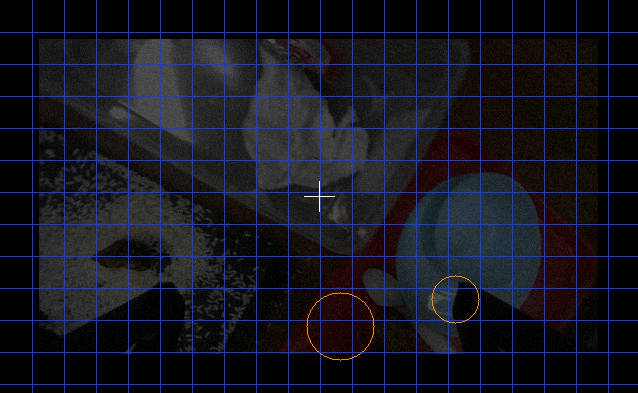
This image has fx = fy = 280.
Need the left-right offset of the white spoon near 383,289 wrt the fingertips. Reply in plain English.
For the white spoon near 383,289: 0.072 meters to the right.

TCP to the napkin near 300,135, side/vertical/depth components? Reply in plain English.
Go 0.016 meters to the left, 0.008 meters up and 0.190 meters forward.

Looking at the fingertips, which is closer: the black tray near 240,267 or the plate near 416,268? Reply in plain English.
It's the black tray.

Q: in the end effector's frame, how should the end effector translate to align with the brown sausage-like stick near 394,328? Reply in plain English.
Move 0.080 meters to the right and 0.181 meters down.

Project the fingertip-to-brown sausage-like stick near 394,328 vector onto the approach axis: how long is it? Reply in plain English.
The brown sausage-like stick near 394,328 is 0.135 meters ahead.

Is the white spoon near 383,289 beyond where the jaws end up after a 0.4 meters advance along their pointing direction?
no

